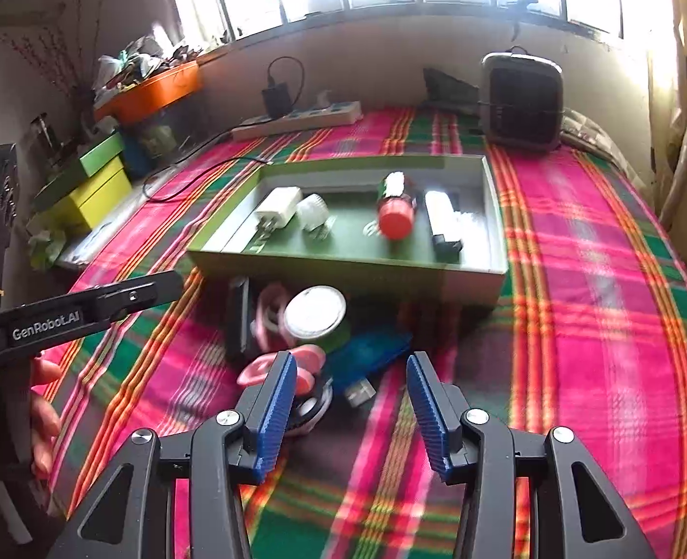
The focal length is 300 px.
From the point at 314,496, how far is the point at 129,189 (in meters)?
0.676

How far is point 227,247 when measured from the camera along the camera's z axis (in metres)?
0.275

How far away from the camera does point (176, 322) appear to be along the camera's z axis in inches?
8.80

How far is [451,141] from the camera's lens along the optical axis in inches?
14.45

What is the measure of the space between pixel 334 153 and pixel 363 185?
0.117m

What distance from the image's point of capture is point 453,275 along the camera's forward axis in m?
0.166

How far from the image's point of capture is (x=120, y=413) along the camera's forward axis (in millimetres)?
168

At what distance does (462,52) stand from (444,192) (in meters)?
0.373

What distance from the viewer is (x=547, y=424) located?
0.394 feet

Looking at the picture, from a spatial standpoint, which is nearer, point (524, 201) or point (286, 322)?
point (286, 322)

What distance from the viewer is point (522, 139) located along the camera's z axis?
1.040ft

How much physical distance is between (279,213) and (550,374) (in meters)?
0.248

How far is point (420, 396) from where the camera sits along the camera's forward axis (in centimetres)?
9.3

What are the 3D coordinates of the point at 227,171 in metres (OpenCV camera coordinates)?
(-0.181, -0.168, 0.425)

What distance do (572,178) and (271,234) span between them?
0.355 metres

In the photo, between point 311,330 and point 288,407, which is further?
point 311,330

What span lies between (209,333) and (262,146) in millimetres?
389

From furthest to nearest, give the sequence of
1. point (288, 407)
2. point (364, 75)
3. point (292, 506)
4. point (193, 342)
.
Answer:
point (364, 75) → point (193, 342) → point (292, 506) → point (288, 407)

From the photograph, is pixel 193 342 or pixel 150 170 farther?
pixel 150 170

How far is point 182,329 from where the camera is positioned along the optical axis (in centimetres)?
21.7

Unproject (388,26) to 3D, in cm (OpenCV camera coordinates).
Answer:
(8.1, -46.9, 40.6)

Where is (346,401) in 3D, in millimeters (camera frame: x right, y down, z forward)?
(1, 68, 158)

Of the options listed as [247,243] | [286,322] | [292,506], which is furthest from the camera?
[247,243]
